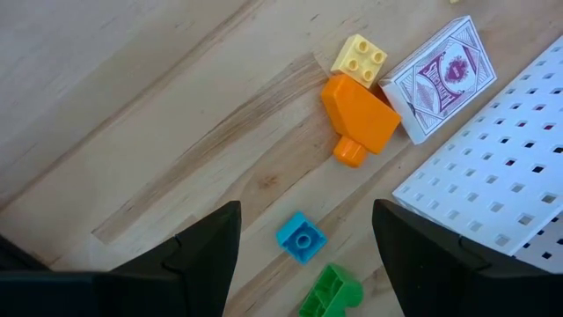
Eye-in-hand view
[request] Where does the green block at column 337, row 291 sit, left or right, with respect to the gripper?
[reply] Right
[request] Align with the white perforated tray at column 486, row 187: left or right?
[reply] Right
[request] Left or right: where is the yellow block at column 361, row 58 relative to the jaws?
[reply] Right
[request] Robot: what's my move to the orange block at column 364, row 120 in my own frame, on all axes? Roughly is fine. Write numbers in words.
[reply] Right by five centimetres, up by one centimetre, forward by thirteen centimetres
[request] What's the distance between the gripper's fingertips and the small blue block at column 302, row 239? Roughly is fine. Write numbers in words.
[reply] Fifteen centimetres
[request] Along the gripper's pointing direction, how far is the fingertip plane from the yellow block at column 361, row 58? Roughly is fine. Write numbers in words.
[reply] Fifteen centimetres
[request] camera view, up or down, to get the fingers pointed at the yellow block at column 361, row 58
[reply] Up
